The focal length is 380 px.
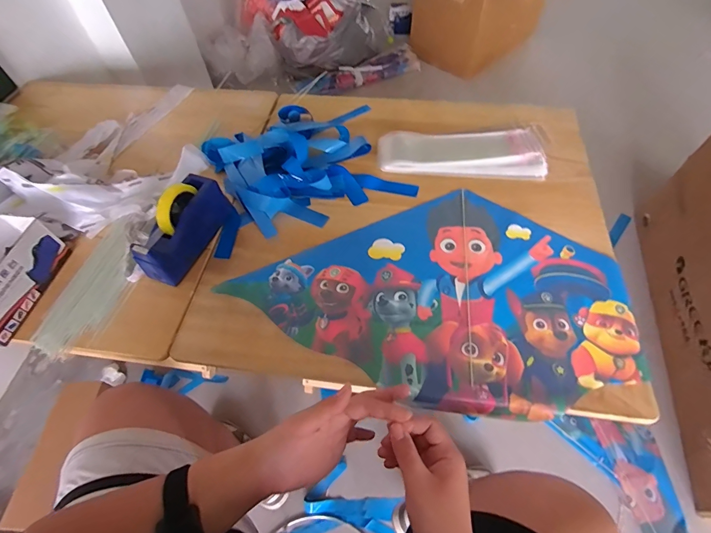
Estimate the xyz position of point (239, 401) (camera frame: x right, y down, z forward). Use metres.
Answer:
(-0.335, 0.388, 1.085)

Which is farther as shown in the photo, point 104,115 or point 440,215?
point 104,115

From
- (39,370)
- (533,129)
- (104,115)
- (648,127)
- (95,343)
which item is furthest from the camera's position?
(648,127)

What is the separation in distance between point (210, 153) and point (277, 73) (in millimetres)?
1200

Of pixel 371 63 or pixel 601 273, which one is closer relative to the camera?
pixel 601 273

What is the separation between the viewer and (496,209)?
2.548ft

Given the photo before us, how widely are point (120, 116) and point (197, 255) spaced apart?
1.903 feet

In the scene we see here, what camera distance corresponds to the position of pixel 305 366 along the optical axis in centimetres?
62.0

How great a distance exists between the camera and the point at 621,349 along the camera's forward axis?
23.99 inches

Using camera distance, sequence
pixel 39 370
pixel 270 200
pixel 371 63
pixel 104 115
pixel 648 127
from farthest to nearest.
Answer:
pixel 648 127 > pixel 371 63 > pixel 39 370 > pixel 104 115 > pixel 270 200

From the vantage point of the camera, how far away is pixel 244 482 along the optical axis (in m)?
0.364

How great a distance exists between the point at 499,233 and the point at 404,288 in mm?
228

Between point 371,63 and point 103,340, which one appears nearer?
point 103,340

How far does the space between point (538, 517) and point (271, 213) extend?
0.663 metres

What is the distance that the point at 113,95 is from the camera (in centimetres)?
104.1

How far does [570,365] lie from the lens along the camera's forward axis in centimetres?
59.7

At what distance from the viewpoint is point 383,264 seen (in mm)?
717

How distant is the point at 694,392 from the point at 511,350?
2.397 ft

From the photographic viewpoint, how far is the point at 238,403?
1082 millimetres

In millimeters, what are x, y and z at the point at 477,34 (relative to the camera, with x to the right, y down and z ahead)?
(561, -1069, 1731)

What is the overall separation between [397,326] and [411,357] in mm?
59

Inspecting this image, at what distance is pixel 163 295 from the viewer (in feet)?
2.263

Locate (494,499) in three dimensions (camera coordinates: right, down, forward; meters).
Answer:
(0.183, 0.307, 0.495)
